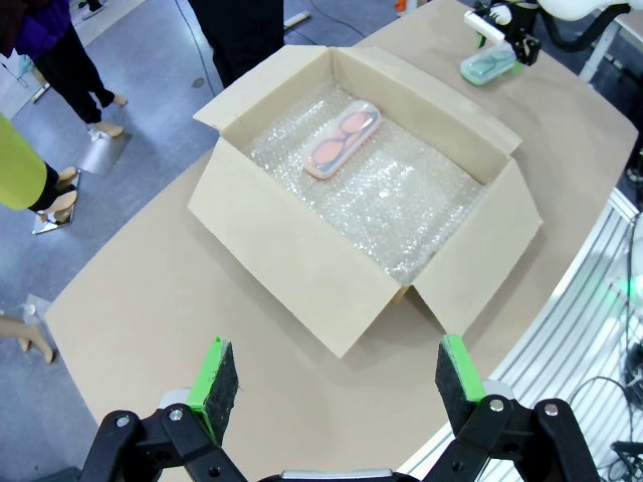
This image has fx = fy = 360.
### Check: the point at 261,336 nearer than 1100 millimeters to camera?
Yes

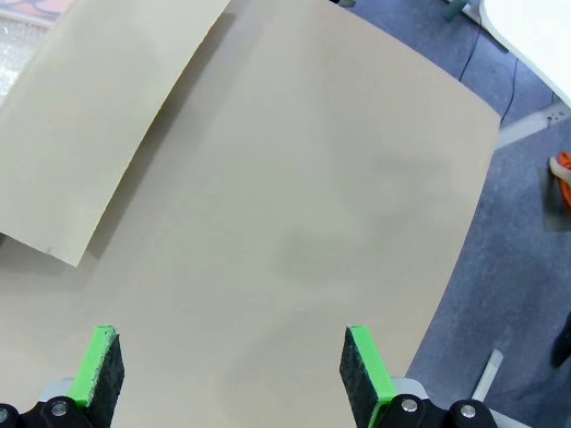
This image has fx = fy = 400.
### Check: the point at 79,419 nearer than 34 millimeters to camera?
No

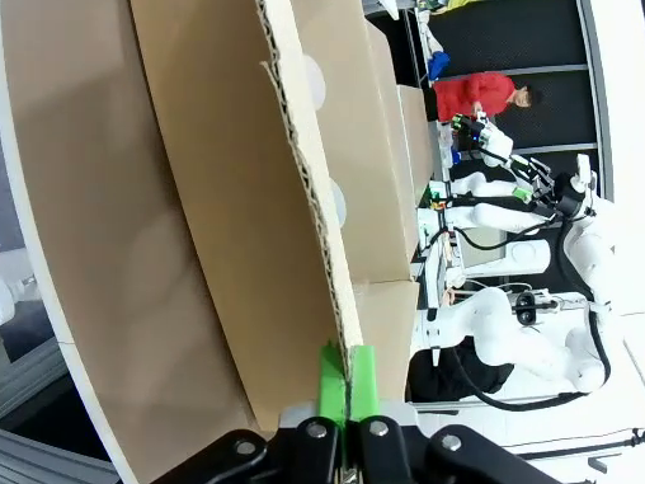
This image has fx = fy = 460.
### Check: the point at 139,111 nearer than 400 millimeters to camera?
Yes

